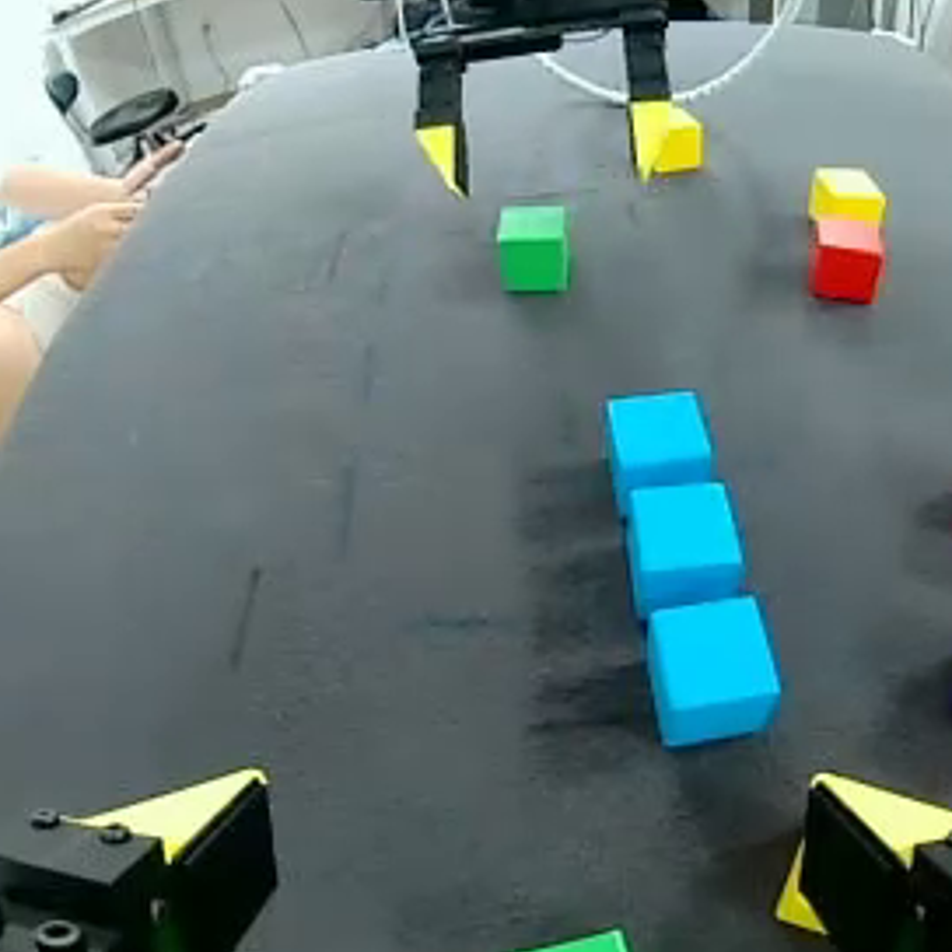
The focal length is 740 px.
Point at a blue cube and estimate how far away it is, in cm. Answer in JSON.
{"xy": [684, 544], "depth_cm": 21.4}
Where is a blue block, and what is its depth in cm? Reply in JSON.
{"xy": [715, 673], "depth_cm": 18.7}
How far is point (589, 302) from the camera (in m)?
0.331
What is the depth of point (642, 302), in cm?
32.8
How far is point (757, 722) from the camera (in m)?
0.196
